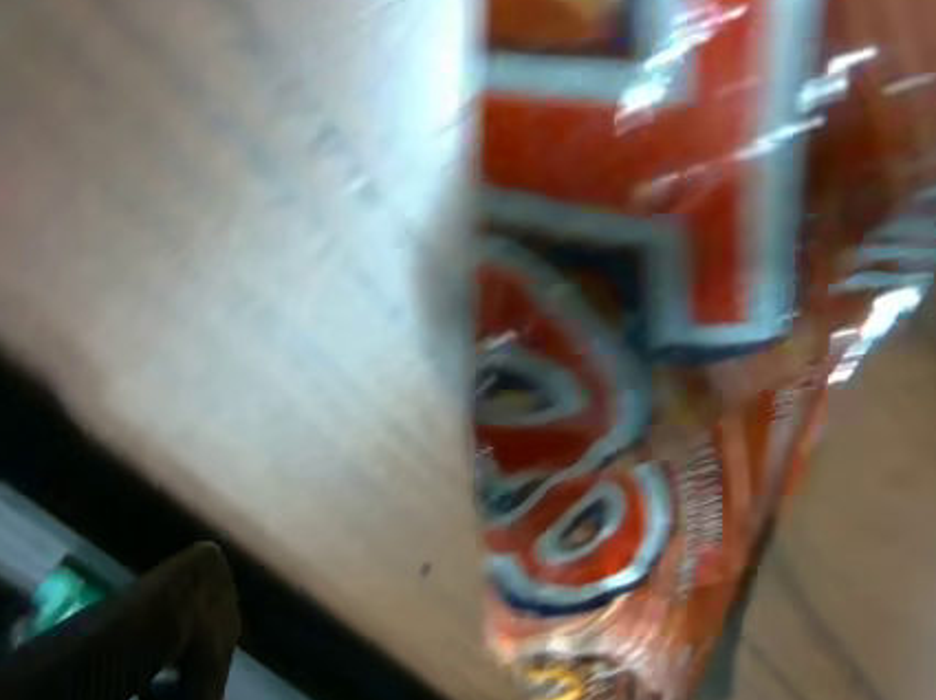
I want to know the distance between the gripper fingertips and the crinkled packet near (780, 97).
0.066 meters
